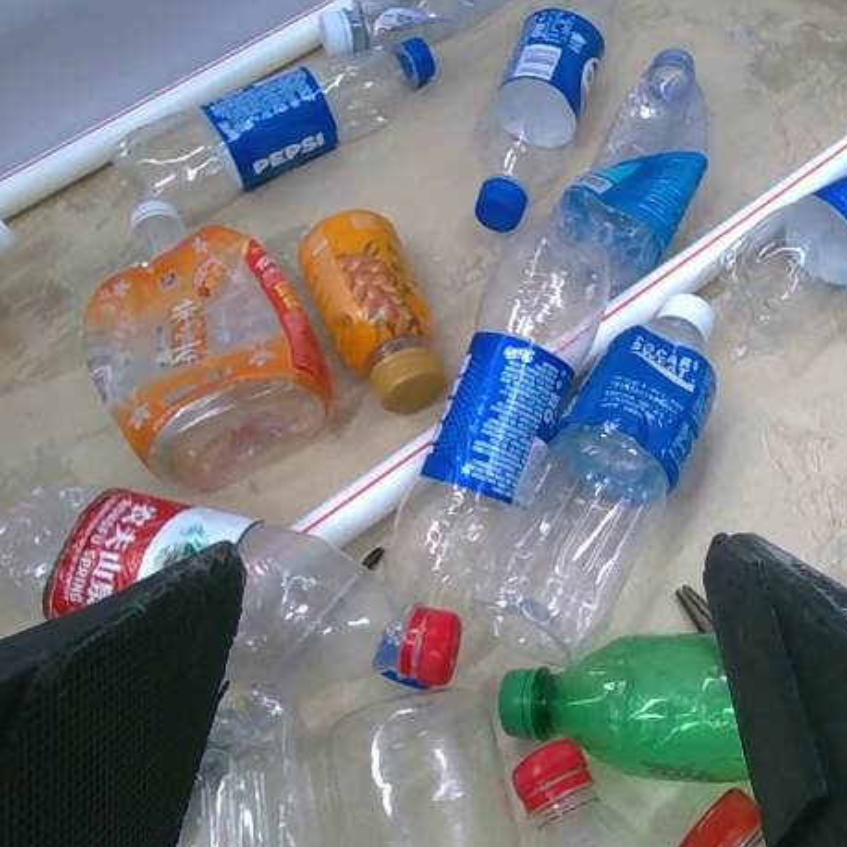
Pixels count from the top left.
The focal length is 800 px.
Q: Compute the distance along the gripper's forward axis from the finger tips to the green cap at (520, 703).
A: Approx. 6.3 cm.
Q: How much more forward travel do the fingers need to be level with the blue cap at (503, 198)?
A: Approx. 34.7 cm.
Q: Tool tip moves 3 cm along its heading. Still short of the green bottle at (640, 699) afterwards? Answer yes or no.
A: Yes.
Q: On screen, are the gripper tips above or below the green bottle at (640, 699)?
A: Above.
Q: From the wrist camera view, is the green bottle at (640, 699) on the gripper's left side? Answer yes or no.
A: No.
